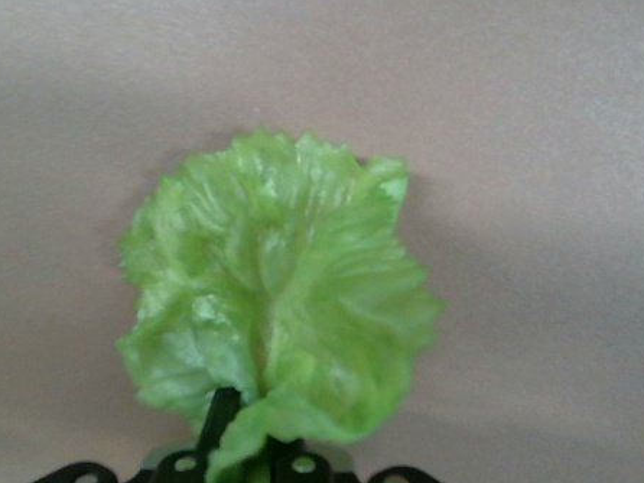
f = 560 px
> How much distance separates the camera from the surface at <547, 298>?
roughly 0.161 metres
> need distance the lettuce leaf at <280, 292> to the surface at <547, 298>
roughly 0.076 metres
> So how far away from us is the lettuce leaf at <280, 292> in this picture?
roughly 0.146 metres
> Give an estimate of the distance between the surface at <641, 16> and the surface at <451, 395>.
roughly 0.115 metres
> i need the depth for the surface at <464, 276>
roughly 0.161 metres
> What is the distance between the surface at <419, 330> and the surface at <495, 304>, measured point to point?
roughly 0.027 metres
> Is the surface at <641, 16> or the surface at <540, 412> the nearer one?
the surface at <641, 16>
